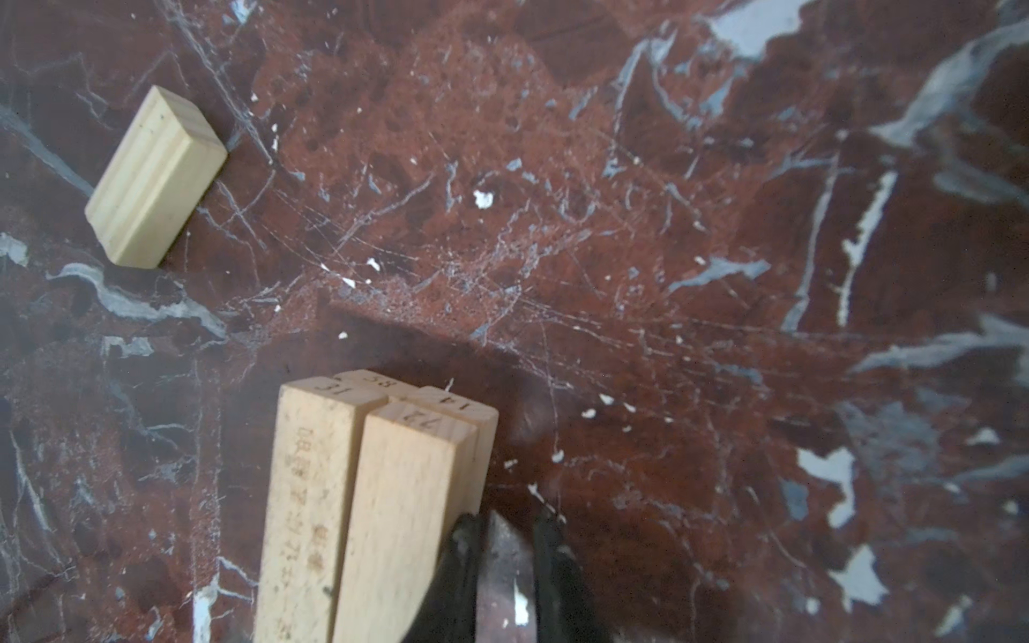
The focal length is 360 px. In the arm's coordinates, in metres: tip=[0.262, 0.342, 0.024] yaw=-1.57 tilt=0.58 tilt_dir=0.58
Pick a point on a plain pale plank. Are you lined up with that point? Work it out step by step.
Plain pale plank: at (416, 447)
Where the gripper would land: (513, 506)
Gap right in the picture ≈ -0.015 m
Gap up in the picture ≈ 0.024 m
Picture right, in the arm's axes = (cos(yaw), sin(yaw)) = (cos(-1.57), sin(-1.57)) = (0.001, -1.000)
Picture up, in the arm's axes = (-sin(yaw), cos(yaw)) = (1.000, 0.001)
Move = gap right × picture right + gap up × picture up = -0.015 × (0.001, -1.000) + 0.024 × (1.000, 0.001) = (0.024, 0.015) m
New position = tip + move = (0.262, 0.342) + (0.024, 0.015) = (0.286, 0.357) m
Distance to move = √(0.024² + 0.015²) = 0.028 m
Lined up (within 0.02 m)? 0.028 ≥ 0.02, so no
